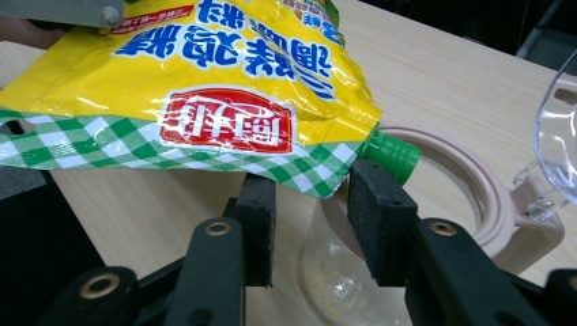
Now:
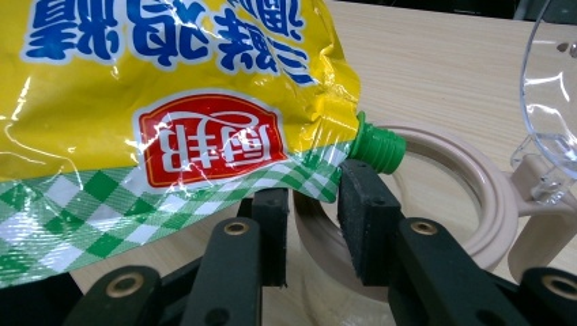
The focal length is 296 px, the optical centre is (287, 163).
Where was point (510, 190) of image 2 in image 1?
[511, 203]
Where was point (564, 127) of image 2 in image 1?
[566, 157]
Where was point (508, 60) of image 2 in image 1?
[508, 94]
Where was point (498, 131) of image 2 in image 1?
[490, 156]
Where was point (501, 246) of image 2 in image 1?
[498, 246]
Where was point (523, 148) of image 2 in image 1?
[528, 170]
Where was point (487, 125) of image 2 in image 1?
[481, 149]
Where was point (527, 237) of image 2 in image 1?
[507, 248]
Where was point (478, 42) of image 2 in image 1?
[484, 71]
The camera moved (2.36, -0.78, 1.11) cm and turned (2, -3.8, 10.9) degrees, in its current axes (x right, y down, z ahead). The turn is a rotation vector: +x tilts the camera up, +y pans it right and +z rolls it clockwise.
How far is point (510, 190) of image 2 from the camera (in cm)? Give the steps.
Match in image 1: (511, 203)
Lens distortion: small
Corrected for the turn = (511, 203) rotated by (-2, 3.8, -10.9) degrees = (549, 168)
Parallax in x = 549 - 510 = 39 px
Pixels from centre = 549 - 287 = 262 px
Depth = (focal length * move right - pixels from centre * move ahead) / parallax = (296 * 2.36 - 262 * 1.11) / 39 = (698.56 - 290.82) / 39 = 407.74 / 39 = 10.5 cm
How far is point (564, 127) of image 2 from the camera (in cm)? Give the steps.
Match in image 1: (566, 157)
Lens distortion: small
Corrected for the turn = (566, 157) rotated by (-2, 3.8, -10.9) degrees = (599, 109)
Parallax in x = 599 - 564 = 35 px
Pixels from centre = 599 - 287 = 312 px
Depth = (focal length * move right - pixels from centre * move ahead) / parallax = (296 * 2.36 - 312 * 1.11) / 35 = (698.56 - 346.32) / 35 = 352.24 / 35 = 10.1 cm
